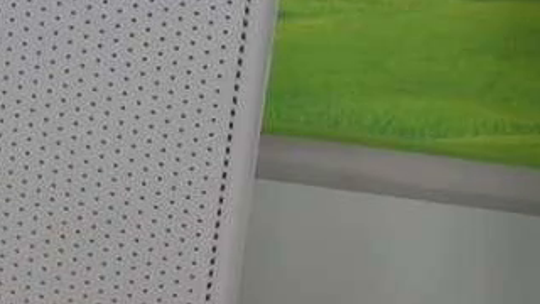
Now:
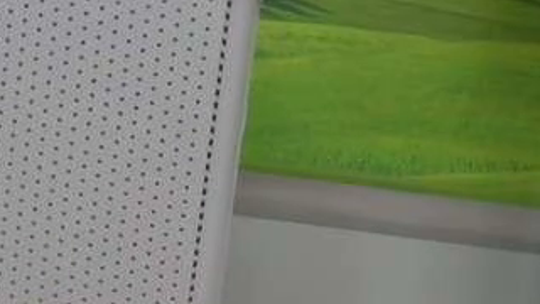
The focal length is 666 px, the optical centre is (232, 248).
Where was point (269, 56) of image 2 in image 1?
[291, 16]
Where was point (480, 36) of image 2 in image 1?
out of view
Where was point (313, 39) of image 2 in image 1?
out of view
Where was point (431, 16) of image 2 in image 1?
out of view
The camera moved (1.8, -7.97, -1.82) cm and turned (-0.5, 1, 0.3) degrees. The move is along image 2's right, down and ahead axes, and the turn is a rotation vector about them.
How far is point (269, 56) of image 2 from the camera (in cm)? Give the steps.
Match in image 1: (291, 16)
Lens distortion: small
Without the rotation = (291, 16) rotated by (0.5, -1, -0.3) degrees = (278, 10)
Shift in y = 10 − 56 = -46 px
Pixels from centre = 10 − 248 = -238 px
Depth = (focal length × move down − pixels from centre × move ahead) ÷ shift = (666 × (-7.97) − (-238) × (-1.82)) ÷ (-46) = (-5308.02 − 433.16) ÷ (-46) = -5741.18 ÷ (-46) = 124.8 cm
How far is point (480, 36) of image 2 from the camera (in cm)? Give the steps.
Match in image 1: out of view, so can't triangulate
Depth ≈ 122.3 cm
